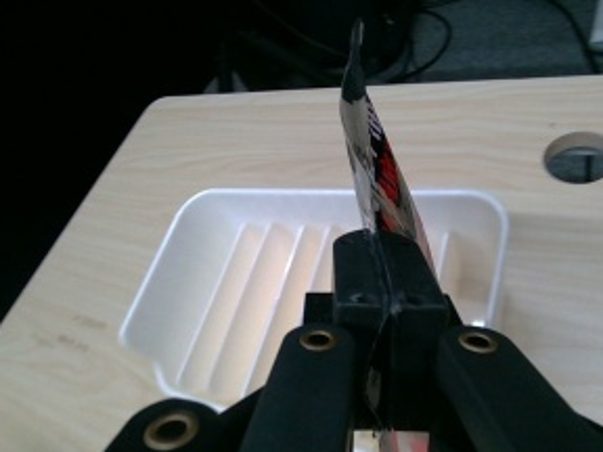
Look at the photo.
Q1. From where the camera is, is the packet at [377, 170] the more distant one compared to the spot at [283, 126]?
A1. no

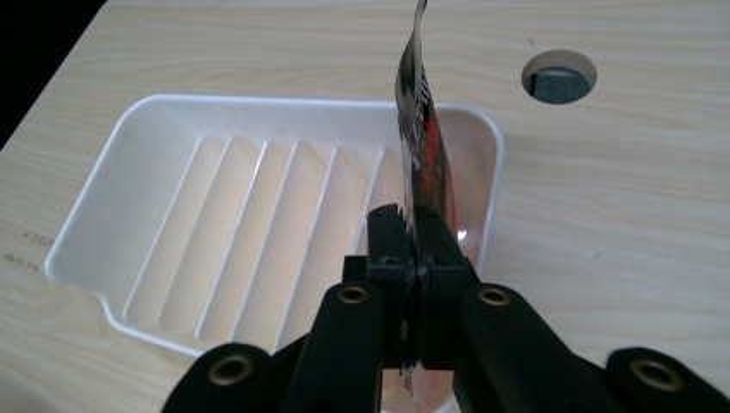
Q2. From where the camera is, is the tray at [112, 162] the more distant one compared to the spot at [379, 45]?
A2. no

